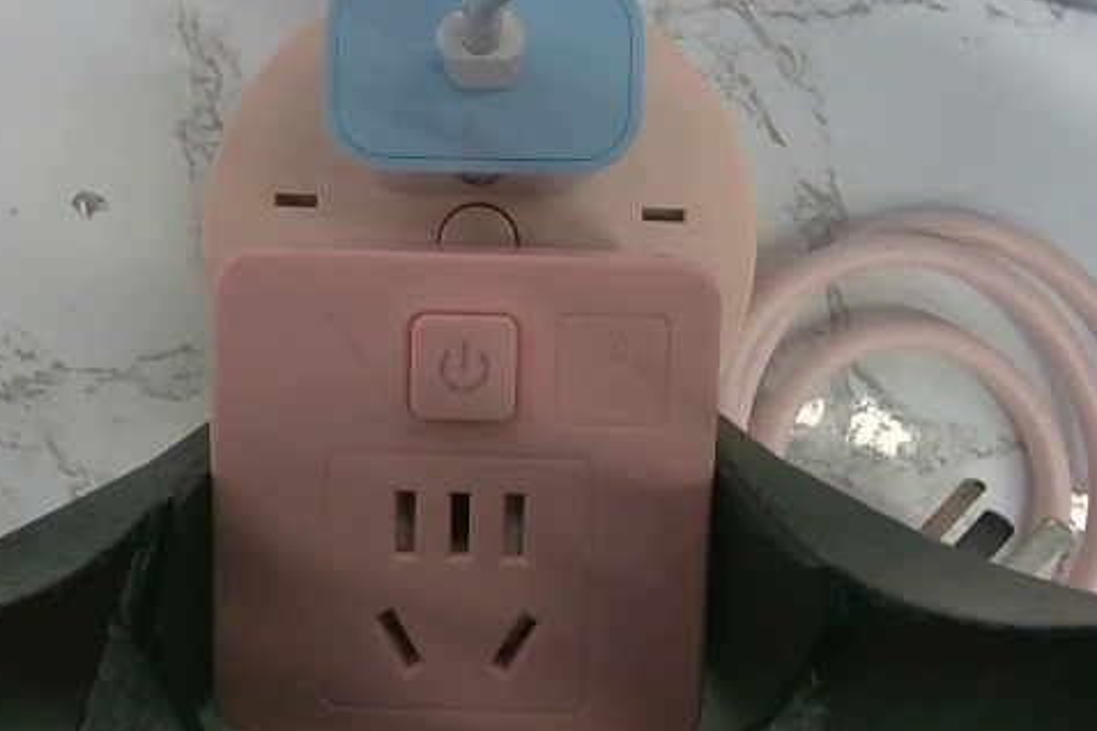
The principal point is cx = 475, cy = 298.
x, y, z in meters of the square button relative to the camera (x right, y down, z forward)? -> -0.001, 0.008, 0.102
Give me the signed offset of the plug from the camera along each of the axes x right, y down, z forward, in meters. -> 0.001, -0.029, 0.115
